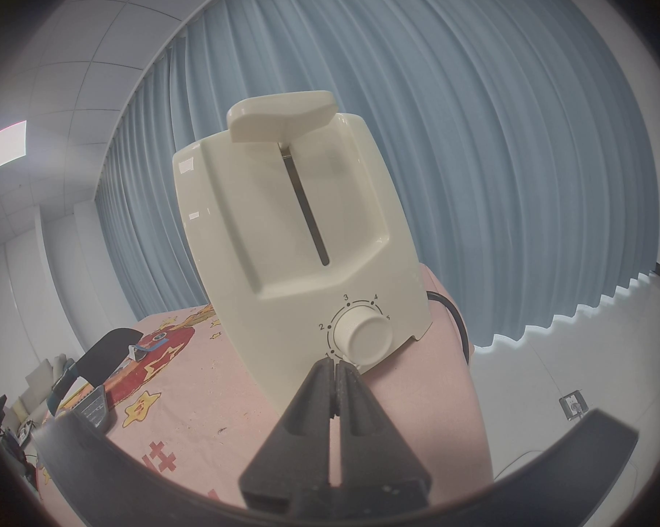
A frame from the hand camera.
Assess if the point at (293,354) is at a larger distance from the camera than the point at (469,203).
1: No
2: Yes
1

Could you estimate how far the point at (189,295) is from the camera?
1: 133.0 centimeters
2: 86.0 centimeters
1

Could you check which is nearer to the camera, the point at (227,143) or the point at (416,323)?
1: the point at (227,143)
2: the point at (416,323)
1

What's the distance from my viewpoint to the point at (415,401)?
1: 3.8 centimeters
2: 8.3 centimeters
3: 1.8 centimeters
2

distance from camera to the point at (319,276)?
1: 9.3 centimeters
2: 2.1 centimeters
3: 3.5 centimeters
4: 5.7 centimeters
1

